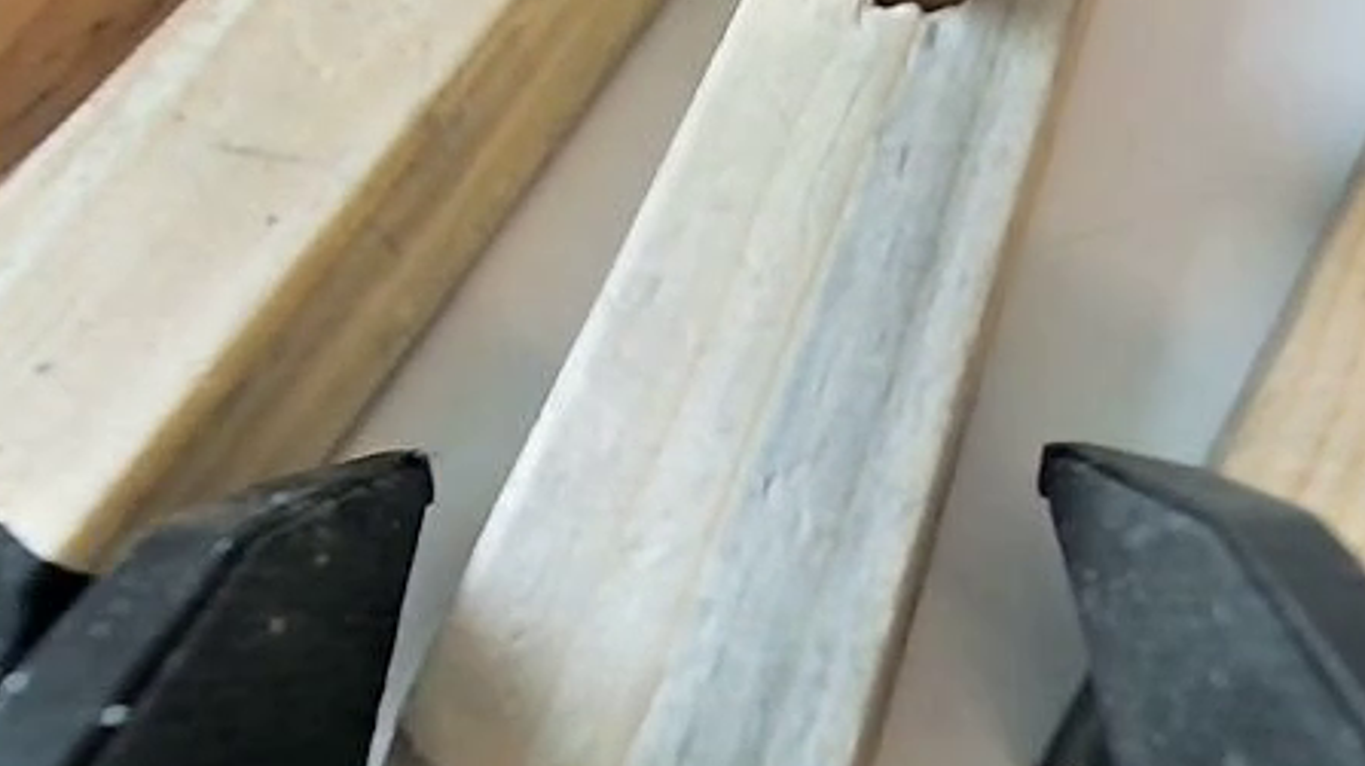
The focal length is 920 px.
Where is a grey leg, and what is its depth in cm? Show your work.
Position in the image: (789, 398)
Endpoints: (635, 220), (979, 326)
Span in the image = √((979 − 635)² + (326 − 220)²) = 360 px
True span ≈ 4.0 cm
Distance = focal length × true span / span in the image = 920 × 4.0 / 360 = 10.2 cm
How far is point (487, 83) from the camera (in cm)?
11.3
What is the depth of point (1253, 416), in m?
0.103
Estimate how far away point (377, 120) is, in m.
0.104
